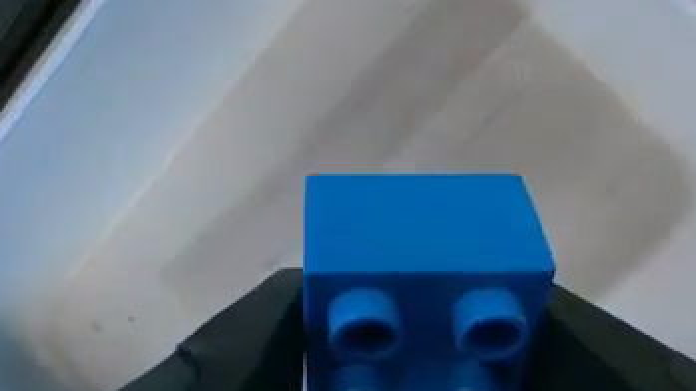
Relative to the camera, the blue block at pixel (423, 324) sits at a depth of 9 centimeters.
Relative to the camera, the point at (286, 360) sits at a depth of 8 centimeters.
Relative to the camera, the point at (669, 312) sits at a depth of 16 centimeters.
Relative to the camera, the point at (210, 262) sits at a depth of 19 centimeters.
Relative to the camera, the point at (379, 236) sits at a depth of 9 centimeters.
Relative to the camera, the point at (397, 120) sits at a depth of 17 centimeters.
